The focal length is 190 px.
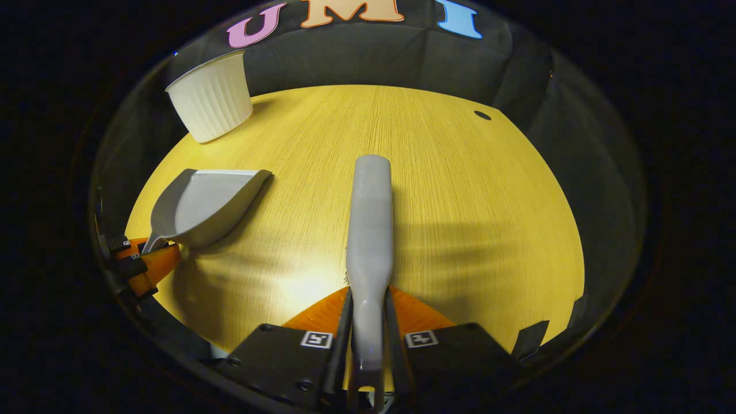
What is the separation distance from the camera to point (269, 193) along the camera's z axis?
216 millimetres

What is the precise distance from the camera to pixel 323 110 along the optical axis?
0.34 m

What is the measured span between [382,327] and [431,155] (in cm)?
26.7

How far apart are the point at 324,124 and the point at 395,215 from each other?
0.24 metres

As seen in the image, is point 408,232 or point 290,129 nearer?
point 408,232

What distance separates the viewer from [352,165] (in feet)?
0.81

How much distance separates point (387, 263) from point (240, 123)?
1.564 feet

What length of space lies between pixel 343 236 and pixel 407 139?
0.709 feet

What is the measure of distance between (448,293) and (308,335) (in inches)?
5.62

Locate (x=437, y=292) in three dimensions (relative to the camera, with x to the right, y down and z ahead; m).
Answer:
(0.068, 0.091, 0.158)

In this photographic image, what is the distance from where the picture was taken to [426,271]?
17.0 centimetres

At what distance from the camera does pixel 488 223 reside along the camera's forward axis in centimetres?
20.2

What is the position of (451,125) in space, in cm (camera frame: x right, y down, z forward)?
(17.8, -21.1, 33.1)

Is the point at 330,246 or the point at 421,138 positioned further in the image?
the point at 421,138

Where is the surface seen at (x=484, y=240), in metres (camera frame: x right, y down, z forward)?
(0.138, 0.039, 0.189)

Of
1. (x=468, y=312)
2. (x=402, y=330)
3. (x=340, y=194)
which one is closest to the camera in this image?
(x=402, y=330)

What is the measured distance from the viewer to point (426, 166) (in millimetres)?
254

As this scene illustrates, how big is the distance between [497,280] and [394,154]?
24.0cm

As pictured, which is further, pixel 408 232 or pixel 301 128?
pixel 301 128

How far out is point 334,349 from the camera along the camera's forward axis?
0.06 meters

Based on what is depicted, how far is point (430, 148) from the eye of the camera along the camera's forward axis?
0.28m

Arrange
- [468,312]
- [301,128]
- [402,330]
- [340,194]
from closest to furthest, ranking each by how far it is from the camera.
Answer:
1. [402,330]
2. [468,312]
3. [340,194]
4. [301,128]

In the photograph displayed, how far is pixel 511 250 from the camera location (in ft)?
0.60
